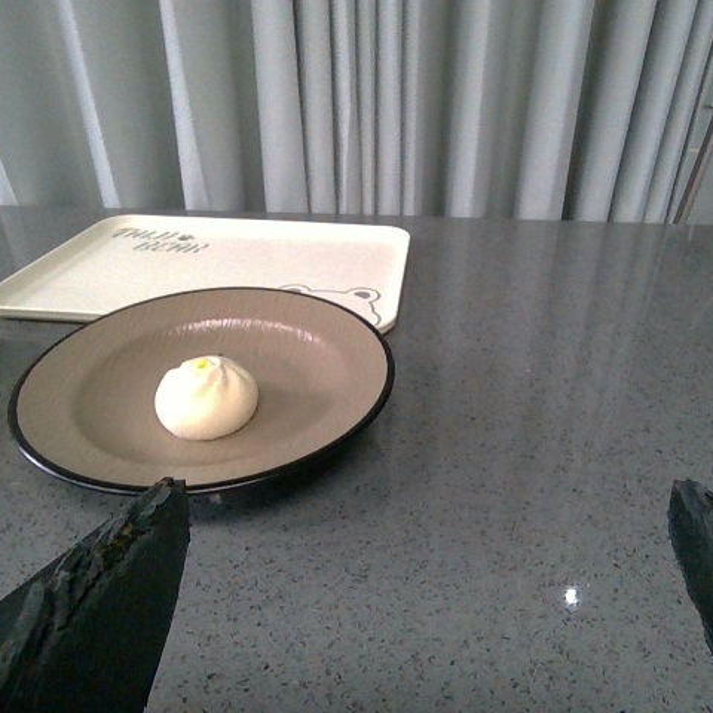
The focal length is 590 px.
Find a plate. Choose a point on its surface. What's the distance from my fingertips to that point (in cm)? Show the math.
Where the fingertips would meet: at (415, 496), depth ≈ 10.0 cm
Plate: at (326, 373), depth ≈ 39.1 cm
Forward = object depth - fingertip depth = 39.1 - 10.0 = 29.1 cm
Right of the fingertips ≈ -3.6 cm
Down from the fingertips ≈ -1.6 cm
Distance = √(forward² + right² + down²) = √(29.1² + (-3.6)² + (-1.6)²) = 29.4 cm
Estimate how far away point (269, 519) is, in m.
0.318
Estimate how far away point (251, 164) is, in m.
0.791
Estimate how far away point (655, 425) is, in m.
0.390
